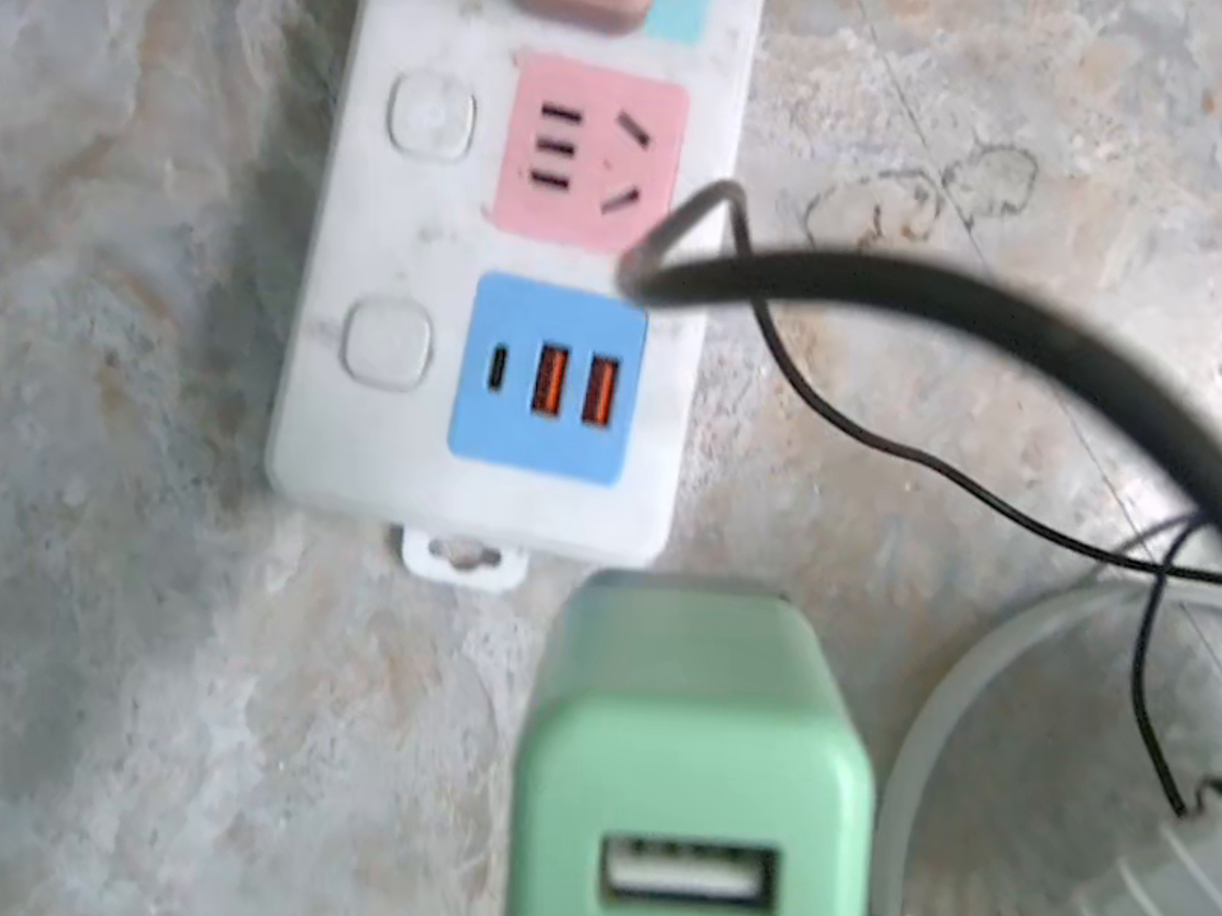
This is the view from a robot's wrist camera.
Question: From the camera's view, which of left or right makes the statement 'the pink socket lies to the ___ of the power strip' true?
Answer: right

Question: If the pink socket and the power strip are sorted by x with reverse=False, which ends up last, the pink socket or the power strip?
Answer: the pink socket

